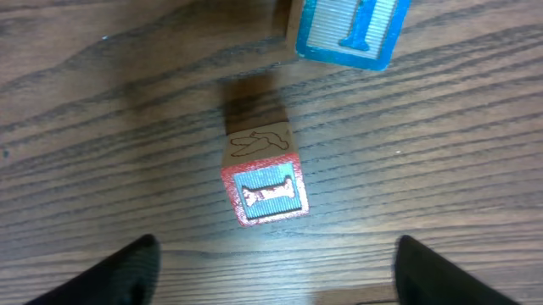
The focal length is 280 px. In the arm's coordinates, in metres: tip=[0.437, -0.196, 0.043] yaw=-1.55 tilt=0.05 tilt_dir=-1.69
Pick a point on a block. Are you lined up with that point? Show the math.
Block: pixel (260, 172)
Where the gripper would land: (267, 215)
Offset right in the image ≈ -0.003 m
Offset up in the image ≈ 0.021 m
Image right, in the arm's axes = (cos(yaw), sin(yaw)) = (cos(-1.55), sin(-1.55)) = (0.021, -1.000)
Image up, in the arm's axes = (-sin(yaw), cos(yaw)) = (1.000, 0.021)
Move = offset right · image right + offset up · image up = -0.003 · (0.021, -1.000) + 0.021 · (1.000, 0.021) = (0.021, 0.003) m
Target = tip + move = (0.437, -0.196) + (0.021, 0.003) = (0.458, -0.193) m
Distance to move = √(0.021² + 0.003²) = 0.021 m
Lined up (within 0.02 m)? 0.021 ≥ 0.02, so no
